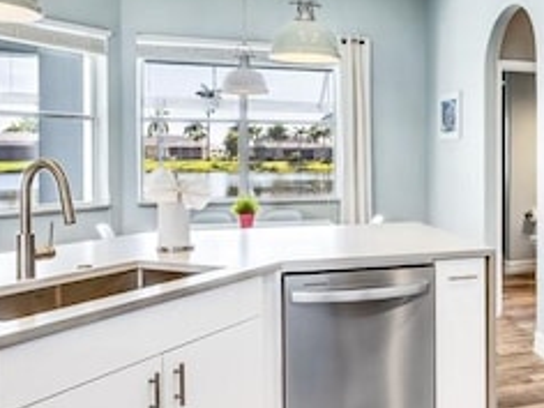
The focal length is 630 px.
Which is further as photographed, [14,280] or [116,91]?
[116,91]

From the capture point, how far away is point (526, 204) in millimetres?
6157

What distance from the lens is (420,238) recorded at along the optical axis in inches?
115

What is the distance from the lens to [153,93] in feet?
21.6

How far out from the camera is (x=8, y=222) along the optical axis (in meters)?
5.65

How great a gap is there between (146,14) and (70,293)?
453cm

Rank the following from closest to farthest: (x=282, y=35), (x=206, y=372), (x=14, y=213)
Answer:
1. (x=206, y=372)
2. (x=282, y=35)
3. (x=14, y=213)

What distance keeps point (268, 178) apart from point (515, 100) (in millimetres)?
2654

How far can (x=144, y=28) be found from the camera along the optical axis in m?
6.42

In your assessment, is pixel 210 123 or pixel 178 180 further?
pixel 210 123

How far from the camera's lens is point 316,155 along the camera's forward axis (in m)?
6.74

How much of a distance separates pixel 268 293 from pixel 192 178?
0.58 metres

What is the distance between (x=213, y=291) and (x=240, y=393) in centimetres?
39

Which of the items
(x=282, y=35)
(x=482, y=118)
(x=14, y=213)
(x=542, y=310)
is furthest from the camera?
(x=14, y=213)

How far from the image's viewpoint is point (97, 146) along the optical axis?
640cm

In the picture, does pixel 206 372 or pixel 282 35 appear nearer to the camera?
pixel 206 372

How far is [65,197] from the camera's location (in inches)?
91.7

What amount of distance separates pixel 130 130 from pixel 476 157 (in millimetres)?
3295

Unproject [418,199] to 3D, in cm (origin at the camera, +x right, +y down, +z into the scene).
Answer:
(154, -4, 656)

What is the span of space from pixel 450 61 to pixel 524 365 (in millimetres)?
2964

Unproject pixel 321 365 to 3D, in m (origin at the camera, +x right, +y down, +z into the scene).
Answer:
(0.21, 0.62, 2.55)

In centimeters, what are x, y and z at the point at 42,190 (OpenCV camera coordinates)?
(-179, -15, 608)

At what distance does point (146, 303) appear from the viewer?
2.01 metres
